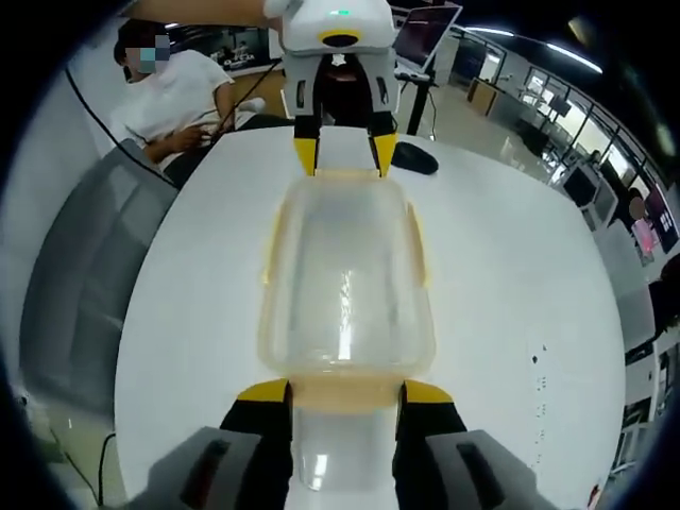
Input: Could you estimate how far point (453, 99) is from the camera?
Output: 121.3 inches
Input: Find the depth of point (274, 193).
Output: 12.6 inches
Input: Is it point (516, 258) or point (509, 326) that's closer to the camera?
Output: point (509, 326)
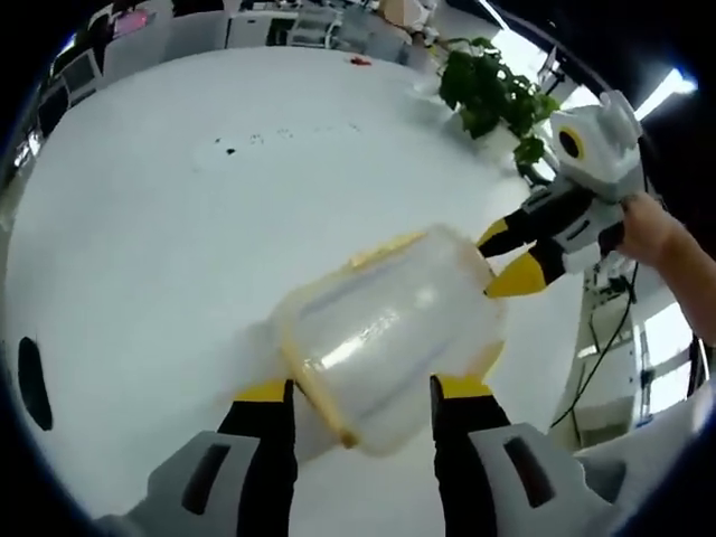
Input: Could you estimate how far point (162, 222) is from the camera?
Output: 6.5 inches
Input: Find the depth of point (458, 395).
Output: 3.2 inches
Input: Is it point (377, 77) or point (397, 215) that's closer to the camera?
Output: point (397, 215)
